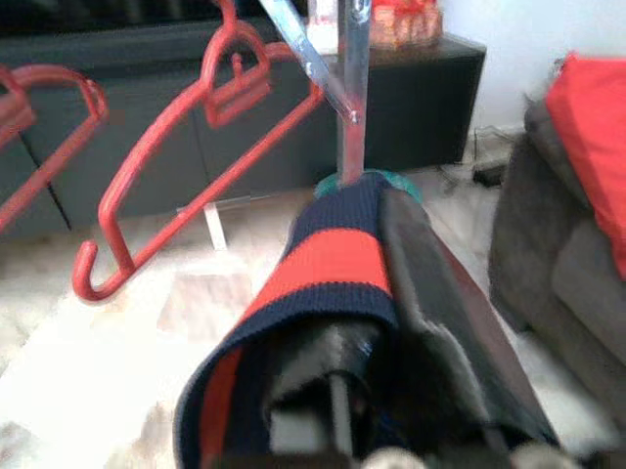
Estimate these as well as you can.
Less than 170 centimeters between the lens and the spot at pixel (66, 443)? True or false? true
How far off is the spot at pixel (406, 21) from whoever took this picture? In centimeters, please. 103.5 centimeters
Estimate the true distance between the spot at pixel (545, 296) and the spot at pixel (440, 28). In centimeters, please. 76.8 centimeters
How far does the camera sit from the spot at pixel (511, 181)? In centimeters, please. 84.3 centimeters
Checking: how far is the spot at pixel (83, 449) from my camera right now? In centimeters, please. 77.7 centimeters
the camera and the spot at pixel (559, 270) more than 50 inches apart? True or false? false
